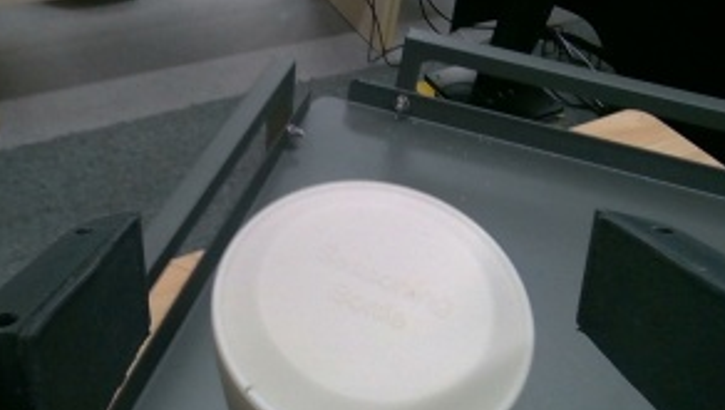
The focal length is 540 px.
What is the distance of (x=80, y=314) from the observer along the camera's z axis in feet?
0.233

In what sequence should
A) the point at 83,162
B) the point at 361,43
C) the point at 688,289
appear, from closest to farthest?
the point at 688,289 < the point at 83,162 < the point at 361,43

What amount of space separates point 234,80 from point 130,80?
34.4 centimetres

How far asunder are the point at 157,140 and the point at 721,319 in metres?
1.634

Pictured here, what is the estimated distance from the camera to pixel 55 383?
65mm

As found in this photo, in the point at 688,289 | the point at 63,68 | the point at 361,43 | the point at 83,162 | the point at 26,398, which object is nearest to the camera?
the point at 26,398

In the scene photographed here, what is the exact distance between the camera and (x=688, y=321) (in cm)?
8.2

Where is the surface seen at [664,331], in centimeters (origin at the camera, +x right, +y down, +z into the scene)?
(4.6, 1.9, 8.7)

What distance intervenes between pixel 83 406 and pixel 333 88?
178.8cm

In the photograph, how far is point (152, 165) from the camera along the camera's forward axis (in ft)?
4.867

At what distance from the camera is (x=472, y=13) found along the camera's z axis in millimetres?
1412

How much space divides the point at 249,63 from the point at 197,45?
0.721 ft

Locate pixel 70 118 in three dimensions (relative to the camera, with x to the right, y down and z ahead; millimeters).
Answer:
(-893, -267, 1565)

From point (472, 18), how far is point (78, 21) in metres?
1.464

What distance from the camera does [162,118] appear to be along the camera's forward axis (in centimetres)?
163.2

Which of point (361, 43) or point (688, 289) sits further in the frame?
point (361, 43)

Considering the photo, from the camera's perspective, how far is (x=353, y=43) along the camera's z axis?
2.026 m

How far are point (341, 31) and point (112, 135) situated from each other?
96.8 cm

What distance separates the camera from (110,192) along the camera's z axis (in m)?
1.391

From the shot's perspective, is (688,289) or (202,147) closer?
(688,289)

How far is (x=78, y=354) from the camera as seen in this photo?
0.232 ft

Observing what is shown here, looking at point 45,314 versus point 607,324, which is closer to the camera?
point 45,314

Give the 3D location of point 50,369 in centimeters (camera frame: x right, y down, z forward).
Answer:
(-3.9, 2.1, 6.4)
